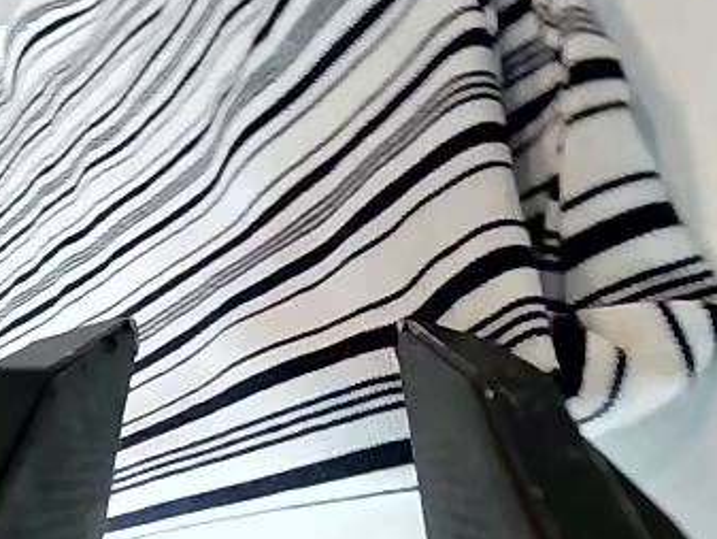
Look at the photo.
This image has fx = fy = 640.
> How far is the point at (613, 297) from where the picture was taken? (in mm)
I'd estimate 105 mm.
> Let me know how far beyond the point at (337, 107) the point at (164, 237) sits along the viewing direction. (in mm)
Something like 34 mm.
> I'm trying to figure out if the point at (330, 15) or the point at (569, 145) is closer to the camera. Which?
The point at (569, 145) is nearer.
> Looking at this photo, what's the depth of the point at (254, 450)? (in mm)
Roughly 138 mm from the viewpoint.
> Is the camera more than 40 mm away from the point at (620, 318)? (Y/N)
Y
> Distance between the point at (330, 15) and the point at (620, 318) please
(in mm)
Looks like 102 mm.
